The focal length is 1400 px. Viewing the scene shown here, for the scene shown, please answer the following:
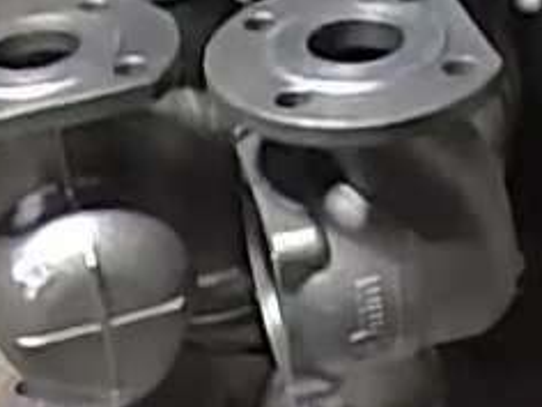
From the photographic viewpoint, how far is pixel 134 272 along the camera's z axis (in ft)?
2.570

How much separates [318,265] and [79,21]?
19.1cm

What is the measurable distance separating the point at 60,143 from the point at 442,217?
0.213 m

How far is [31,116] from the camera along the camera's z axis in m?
0.723

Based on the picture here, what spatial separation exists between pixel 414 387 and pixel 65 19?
30.3cm

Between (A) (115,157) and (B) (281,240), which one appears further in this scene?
(A) (115,157)

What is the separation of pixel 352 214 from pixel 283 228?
0.152 ft

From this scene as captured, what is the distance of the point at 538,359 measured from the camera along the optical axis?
0.989 m

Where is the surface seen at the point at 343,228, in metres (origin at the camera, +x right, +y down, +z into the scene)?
(0.041, 0.014, 0.790)

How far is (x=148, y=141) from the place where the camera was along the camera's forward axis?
0.905m

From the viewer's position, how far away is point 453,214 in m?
0.777

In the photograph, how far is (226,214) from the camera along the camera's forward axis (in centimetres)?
100.7

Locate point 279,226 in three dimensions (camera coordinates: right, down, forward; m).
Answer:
(0.004, 0.012, 0.759)

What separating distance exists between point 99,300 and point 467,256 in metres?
0.209

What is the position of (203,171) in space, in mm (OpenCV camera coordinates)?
(-47, -22, 975)

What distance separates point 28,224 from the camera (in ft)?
2.576

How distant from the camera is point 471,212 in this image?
780mm

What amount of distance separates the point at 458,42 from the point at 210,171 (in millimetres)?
281

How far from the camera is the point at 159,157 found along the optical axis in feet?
3.040
